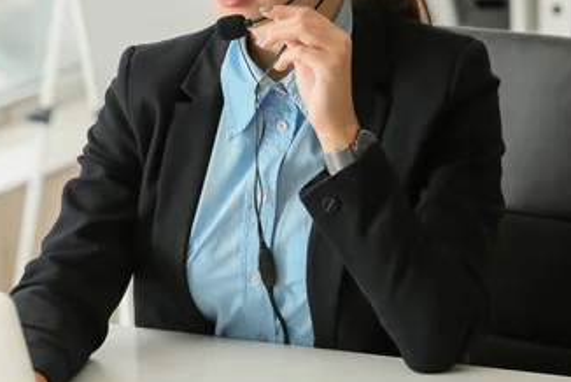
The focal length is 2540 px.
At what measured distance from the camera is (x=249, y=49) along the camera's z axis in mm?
2715

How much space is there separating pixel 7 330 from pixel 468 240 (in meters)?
0.74

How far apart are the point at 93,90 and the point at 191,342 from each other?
2381 mm

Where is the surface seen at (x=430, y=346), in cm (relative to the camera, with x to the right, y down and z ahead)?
(14, 15, 241)

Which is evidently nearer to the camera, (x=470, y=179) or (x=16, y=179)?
(x=470, y=179)

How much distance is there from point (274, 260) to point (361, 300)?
0.33ft

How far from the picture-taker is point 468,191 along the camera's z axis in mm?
2572

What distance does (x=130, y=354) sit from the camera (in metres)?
2.57

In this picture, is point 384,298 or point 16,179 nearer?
point 384,298

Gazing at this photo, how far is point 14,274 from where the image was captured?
222 inches

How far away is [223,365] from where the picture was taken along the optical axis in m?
2.49

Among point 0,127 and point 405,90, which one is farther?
point 0,127

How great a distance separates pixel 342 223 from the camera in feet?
8.11

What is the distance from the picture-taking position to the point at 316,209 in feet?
8.13

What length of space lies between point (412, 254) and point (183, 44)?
46 centimetres

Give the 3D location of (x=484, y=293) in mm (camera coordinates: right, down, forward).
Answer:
(198, 102, 2544)

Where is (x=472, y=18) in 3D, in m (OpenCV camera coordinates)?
(0.47, -0.43, 6.39)

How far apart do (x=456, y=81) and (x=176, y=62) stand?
1.09 ft

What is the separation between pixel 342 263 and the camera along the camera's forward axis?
2.58 meters

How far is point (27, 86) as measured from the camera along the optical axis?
6192 mm

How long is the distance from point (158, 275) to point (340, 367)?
0.33 metres
